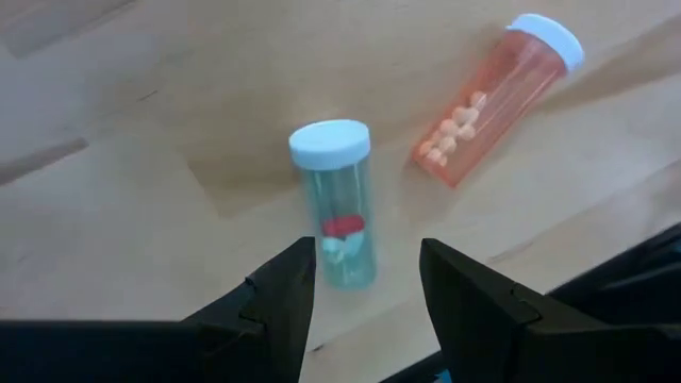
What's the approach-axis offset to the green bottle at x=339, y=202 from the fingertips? 0.035 m
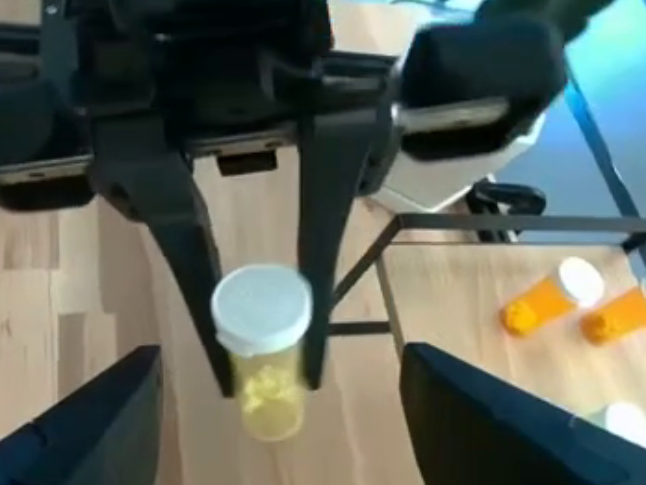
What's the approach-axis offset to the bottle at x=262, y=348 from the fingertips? 0.046 m
